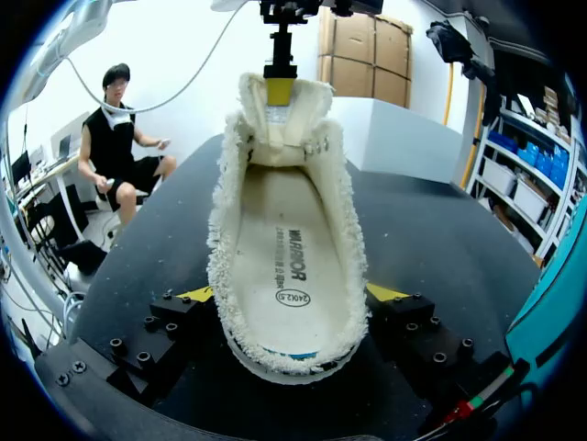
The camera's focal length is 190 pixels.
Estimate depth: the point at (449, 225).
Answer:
21.5 centimetres.
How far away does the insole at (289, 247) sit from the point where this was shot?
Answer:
12.1 centimetres.
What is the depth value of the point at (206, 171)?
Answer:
30.1 centimetres.
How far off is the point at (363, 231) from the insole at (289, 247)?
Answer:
10.3 centimetres.
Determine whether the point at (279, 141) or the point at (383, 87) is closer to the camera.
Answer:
The point at (279, 141).
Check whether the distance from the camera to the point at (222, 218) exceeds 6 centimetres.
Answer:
Yes.
